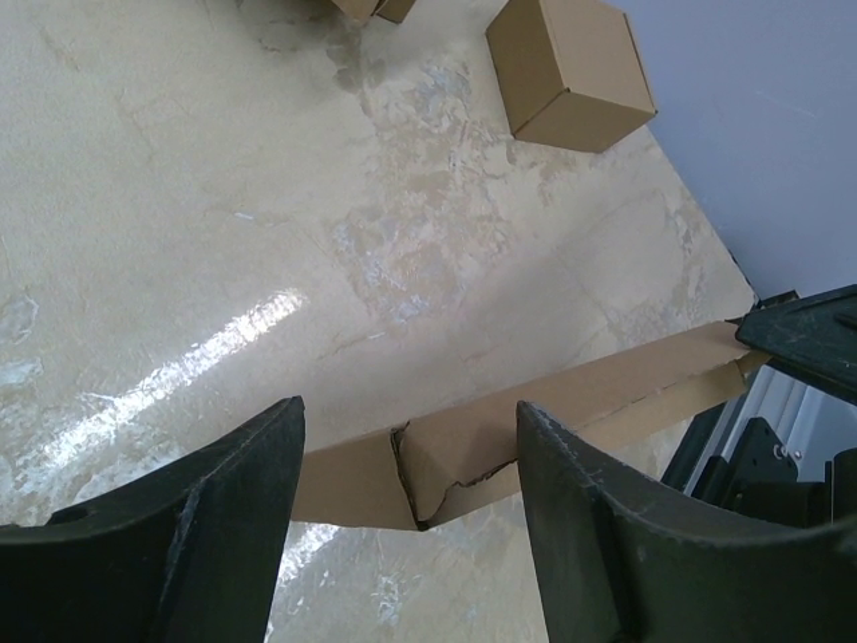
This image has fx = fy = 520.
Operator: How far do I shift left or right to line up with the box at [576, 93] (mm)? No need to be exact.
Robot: That's 111 millimeters right.
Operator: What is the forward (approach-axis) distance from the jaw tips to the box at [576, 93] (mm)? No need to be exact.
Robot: The box at [576, 93] is 294 millimeters ahead.
